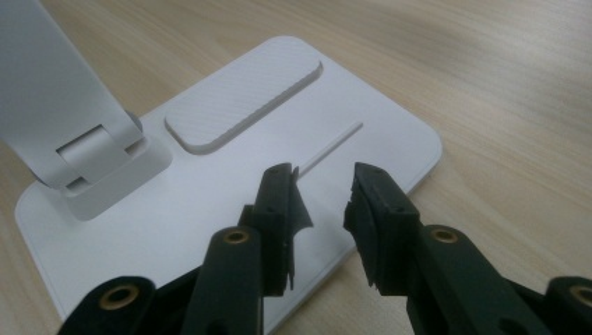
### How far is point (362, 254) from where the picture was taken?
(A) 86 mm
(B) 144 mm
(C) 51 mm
A

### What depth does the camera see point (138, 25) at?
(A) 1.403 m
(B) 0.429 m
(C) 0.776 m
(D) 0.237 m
D

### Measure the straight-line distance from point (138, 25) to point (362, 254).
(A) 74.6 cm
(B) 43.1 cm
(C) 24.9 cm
C

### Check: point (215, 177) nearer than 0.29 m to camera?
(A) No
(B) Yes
B

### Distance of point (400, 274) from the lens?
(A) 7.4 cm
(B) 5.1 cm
A

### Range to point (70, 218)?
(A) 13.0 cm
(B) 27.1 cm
A

